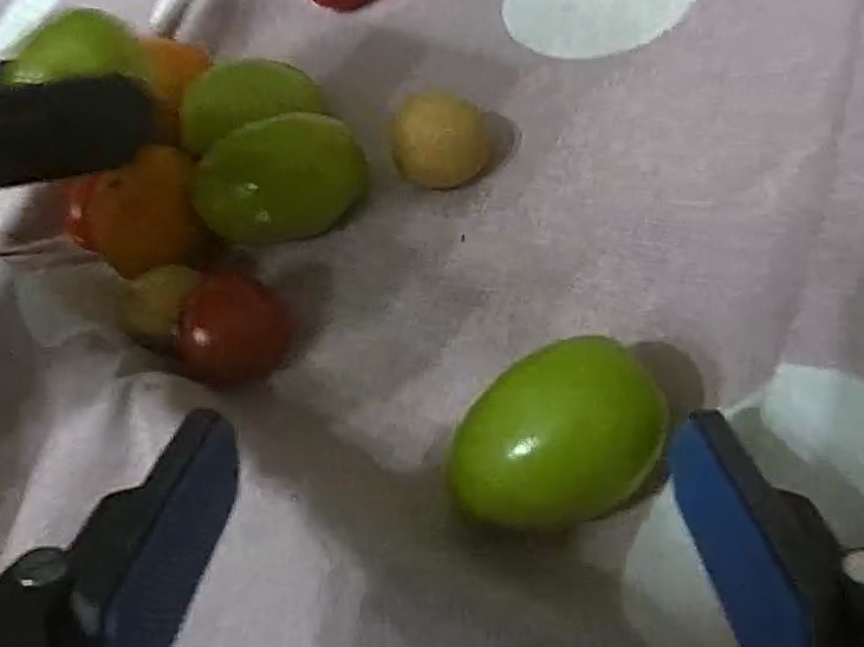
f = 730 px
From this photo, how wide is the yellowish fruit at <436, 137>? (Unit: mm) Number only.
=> 28
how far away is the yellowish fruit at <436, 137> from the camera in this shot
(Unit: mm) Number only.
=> 189
